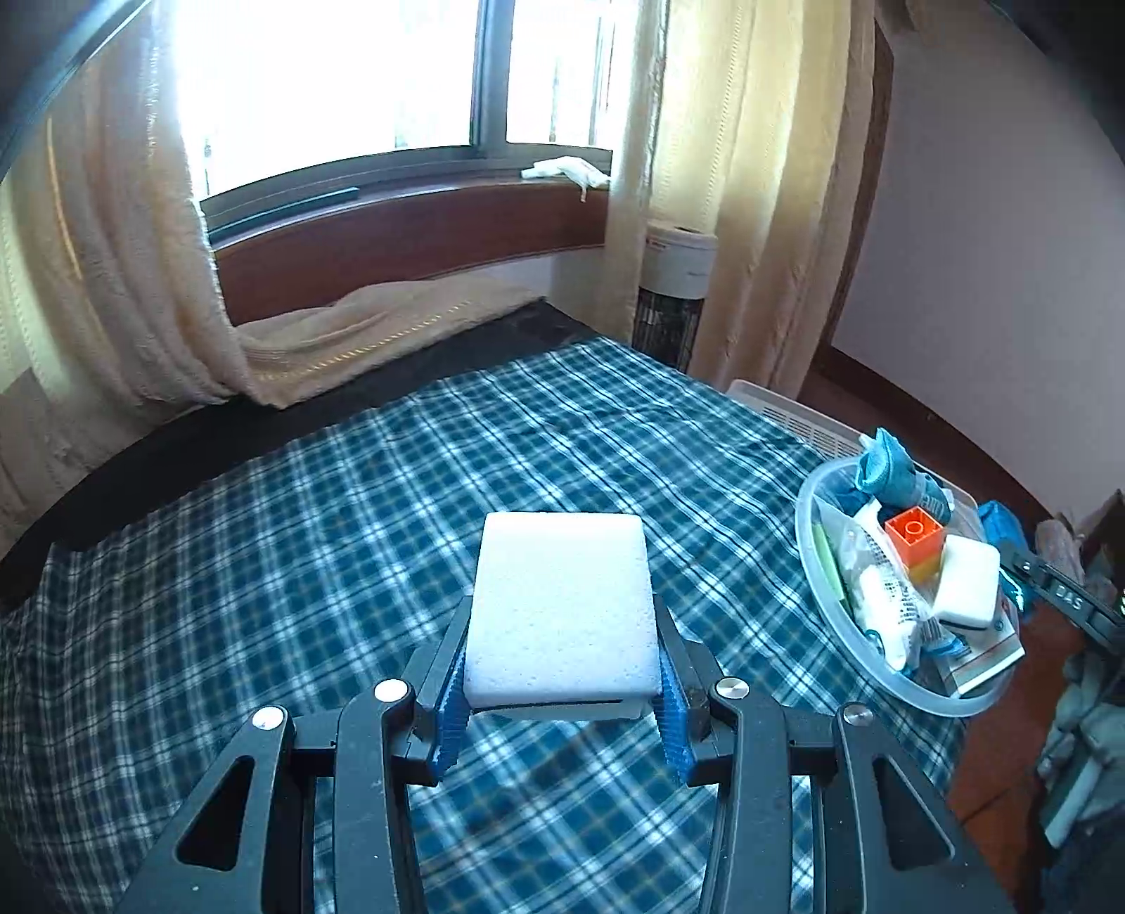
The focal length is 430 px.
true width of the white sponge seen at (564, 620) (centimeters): 4.5
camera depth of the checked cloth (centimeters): 22.7
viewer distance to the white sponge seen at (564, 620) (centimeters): 10.1
